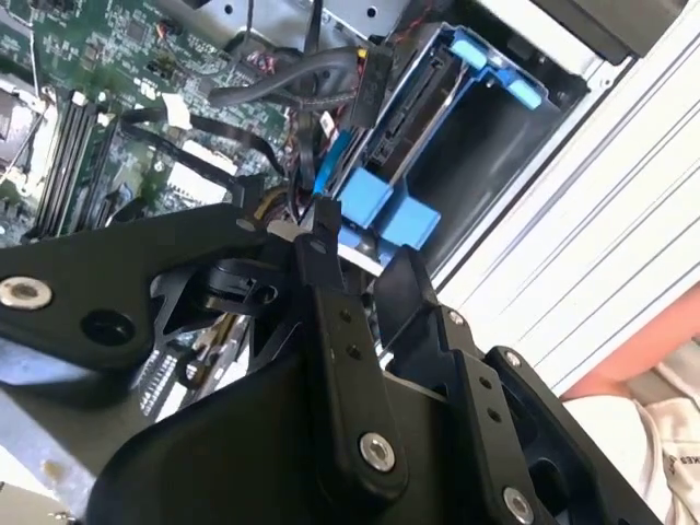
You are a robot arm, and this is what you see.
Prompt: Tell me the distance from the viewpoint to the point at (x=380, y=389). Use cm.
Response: 7.5 centimetres.

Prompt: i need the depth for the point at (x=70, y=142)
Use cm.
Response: 33.3 centimetres.

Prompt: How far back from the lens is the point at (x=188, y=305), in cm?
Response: 10.2 centimetres.

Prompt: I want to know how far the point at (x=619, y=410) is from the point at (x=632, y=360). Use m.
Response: 0.071 metres.

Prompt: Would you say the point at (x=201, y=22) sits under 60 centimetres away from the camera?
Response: Yep.

